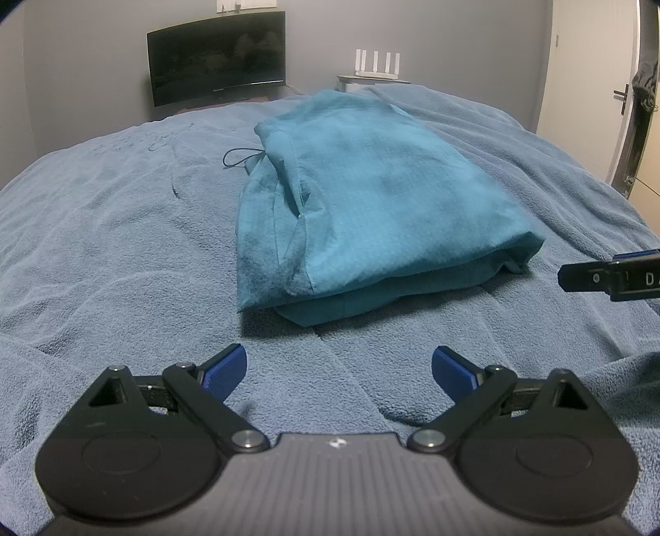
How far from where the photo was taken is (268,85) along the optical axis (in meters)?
1.591

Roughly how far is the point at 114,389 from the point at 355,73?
2.082 m

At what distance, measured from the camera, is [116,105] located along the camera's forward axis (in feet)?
4.699

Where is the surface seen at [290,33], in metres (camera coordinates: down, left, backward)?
(-1.464, 0.273, -1.433)

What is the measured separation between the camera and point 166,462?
0.156 ft

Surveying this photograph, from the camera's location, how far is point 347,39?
4.963 ft

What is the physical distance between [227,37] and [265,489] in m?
1.990

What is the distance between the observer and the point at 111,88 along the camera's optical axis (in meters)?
1.351

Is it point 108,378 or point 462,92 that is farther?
point 462,92

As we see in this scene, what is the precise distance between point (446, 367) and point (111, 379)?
12.8cm

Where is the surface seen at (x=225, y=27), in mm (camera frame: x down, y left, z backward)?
(-1428, 628, -1264)

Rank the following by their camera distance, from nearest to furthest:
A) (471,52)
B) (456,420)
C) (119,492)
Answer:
(119,492) → (456,420) → (471,52)

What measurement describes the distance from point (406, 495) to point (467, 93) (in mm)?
2428

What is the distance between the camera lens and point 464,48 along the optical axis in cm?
160.0

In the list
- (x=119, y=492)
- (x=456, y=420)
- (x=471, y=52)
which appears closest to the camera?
(x=119, y=492)

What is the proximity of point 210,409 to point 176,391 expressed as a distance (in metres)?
0.016

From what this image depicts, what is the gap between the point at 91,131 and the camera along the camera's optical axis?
1.460 m

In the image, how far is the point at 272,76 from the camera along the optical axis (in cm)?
153.0

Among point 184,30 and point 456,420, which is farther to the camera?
point 184,30

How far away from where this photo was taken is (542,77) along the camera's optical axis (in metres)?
1.762

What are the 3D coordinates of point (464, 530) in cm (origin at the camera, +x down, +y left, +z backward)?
(4.0, -2.0, -3.4)

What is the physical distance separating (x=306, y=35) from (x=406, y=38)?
2.112 feet
